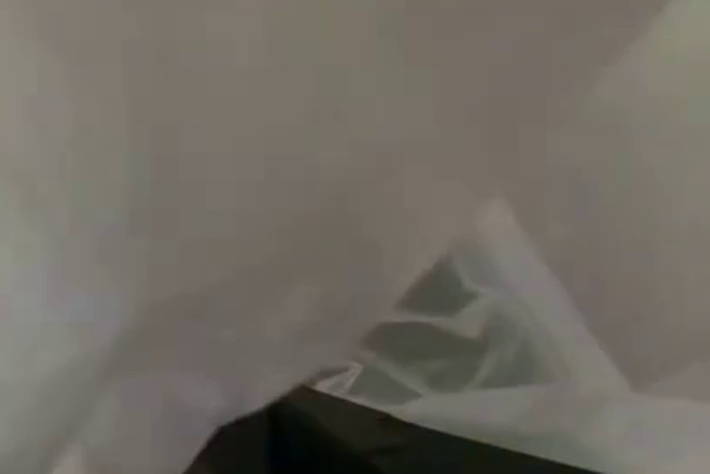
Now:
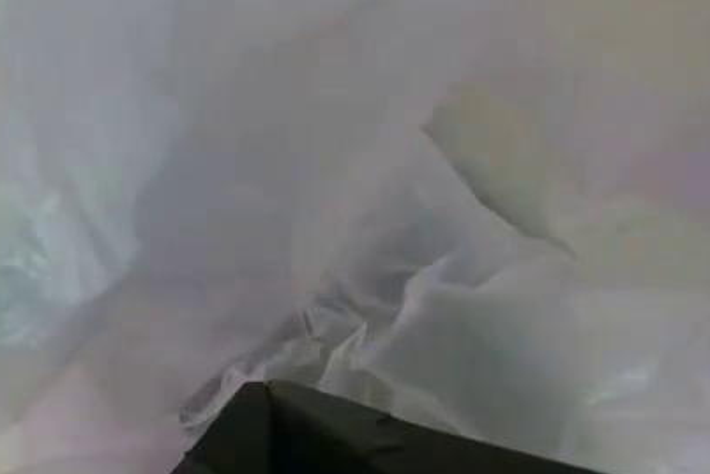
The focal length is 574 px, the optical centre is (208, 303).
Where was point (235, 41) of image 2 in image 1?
out of view
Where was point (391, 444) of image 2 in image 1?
on the gripper
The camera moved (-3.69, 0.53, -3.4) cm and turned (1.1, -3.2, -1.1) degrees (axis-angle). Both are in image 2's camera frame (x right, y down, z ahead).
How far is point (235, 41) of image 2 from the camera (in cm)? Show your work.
In image 1: out of view, so can't triangulate
Depth by eye ~ 13.5 cm
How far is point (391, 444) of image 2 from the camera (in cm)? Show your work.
In image 1: it moves with the camera, so can't triangulate
Depth by eye ~ 7.1 cm
